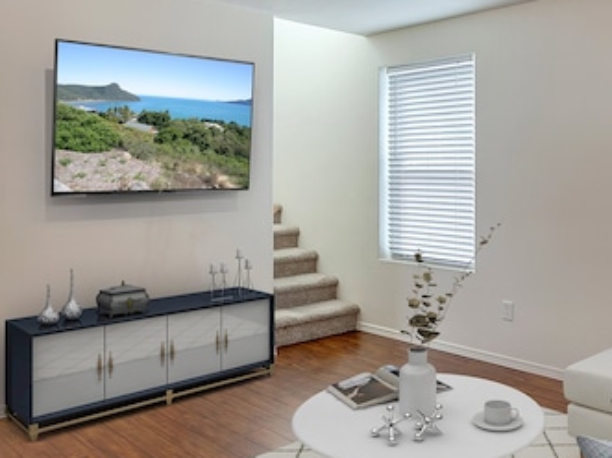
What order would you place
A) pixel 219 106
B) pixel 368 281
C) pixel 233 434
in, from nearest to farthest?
pixel 233 434 < pixel 219 106 < pixel 368 281

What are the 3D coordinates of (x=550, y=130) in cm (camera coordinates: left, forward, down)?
(-159, 416, -65)

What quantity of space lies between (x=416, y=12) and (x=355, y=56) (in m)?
1.00

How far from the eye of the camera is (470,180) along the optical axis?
15.4 feet

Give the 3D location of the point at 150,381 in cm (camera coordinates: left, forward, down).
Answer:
(88, 385, 87)

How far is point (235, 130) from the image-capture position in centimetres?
447

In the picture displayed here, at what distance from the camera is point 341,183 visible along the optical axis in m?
5.66

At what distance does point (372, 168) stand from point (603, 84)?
199 centimetres

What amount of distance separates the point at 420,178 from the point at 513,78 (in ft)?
3.52

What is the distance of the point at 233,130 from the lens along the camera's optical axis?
446cm

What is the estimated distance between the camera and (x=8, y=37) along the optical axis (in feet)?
11.8

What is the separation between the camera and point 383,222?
5.33 m

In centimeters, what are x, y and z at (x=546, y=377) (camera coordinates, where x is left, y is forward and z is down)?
(-158, 423, 98)

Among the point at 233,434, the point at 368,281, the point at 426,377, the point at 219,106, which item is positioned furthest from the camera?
the point at 368,281

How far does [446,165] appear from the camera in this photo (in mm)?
4846

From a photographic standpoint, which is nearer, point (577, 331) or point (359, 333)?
point (577, 331)

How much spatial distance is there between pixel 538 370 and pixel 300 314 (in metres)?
1.89

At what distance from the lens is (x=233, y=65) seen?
4.39 metres

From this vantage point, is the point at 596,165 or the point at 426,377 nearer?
the point at 426,377

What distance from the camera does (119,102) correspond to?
3.89m

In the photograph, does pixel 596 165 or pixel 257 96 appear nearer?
pixel 596 165

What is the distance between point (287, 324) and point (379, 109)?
1869 millimetres

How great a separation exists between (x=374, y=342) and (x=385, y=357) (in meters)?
0.42
